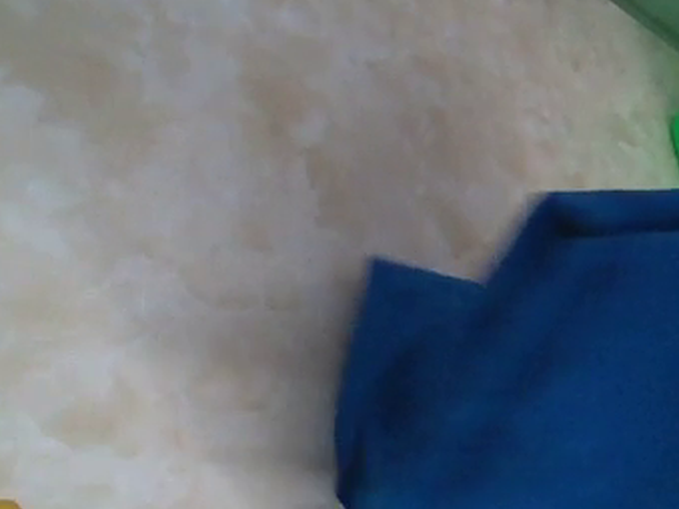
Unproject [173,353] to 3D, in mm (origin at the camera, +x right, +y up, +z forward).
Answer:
(-63, -38, 308)

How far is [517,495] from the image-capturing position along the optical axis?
21.7cm

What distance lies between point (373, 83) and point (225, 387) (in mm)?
184

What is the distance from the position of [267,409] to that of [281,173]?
106mm

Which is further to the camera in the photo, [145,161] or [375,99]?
[375,99]

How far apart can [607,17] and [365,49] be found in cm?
28.2

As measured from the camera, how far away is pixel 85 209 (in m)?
0.301

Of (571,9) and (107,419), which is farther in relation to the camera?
(571,9)

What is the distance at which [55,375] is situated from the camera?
0.279 meters

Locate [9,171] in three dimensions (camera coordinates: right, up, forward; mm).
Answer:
(-115, 29, 287)

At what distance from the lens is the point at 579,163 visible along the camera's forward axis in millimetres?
525

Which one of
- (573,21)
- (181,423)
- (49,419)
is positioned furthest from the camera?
(573,21)

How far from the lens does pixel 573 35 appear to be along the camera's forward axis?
0.564 m

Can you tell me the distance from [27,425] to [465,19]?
0.345m

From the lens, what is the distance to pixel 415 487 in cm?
23.3

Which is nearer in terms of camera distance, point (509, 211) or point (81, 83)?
point (81, 83)

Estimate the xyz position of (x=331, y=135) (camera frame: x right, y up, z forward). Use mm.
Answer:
(-3, 58, 388)

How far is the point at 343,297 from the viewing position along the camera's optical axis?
36.7 centimetres

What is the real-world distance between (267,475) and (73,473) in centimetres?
7.7

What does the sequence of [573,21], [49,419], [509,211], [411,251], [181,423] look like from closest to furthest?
[49,419] < [181,423] < [411,251] < [509,211] < [573,21]

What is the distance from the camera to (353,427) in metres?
0.325

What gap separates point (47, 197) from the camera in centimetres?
29.4

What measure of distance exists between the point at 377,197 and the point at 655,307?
20.7cm
